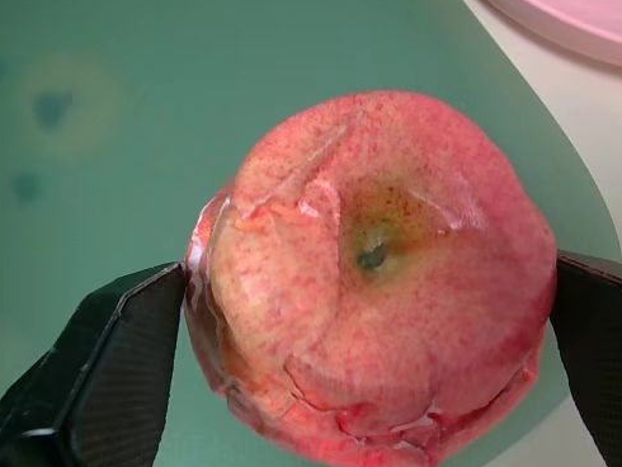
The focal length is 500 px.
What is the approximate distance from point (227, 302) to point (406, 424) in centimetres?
3.5

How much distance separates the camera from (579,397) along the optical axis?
83 mm

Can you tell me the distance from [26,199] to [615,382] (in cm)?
17.2

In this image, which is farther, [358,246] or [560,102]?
[560,102]

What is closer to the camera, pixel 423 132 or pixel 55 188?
pixel 423 132

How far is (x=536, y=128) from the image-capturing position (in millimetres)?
175

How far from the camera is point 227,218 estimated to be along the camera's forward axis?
0.269ft

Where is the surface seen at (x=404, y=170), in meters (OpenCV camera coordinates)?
(0.016, -0.011, 0.085)

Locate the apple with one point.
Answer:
(372, 273)

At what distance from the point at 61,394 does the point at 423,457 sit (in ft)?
0.189

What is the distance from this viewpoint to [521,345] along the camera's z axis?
0.081 meters

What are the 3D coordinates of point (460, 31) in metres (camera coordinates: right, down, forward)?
(0.057, -0.078, 0.194)

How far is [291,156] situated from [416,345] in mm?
37

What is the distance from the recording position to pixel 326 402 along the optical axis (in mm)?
77

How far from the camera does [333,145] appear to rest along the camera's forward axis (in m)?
0.086

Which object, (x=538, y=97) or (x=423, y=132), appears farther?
(x=538, y=97)

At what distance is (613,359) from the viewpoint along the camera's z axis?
0.075m

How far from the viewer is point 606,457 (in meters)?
0.077
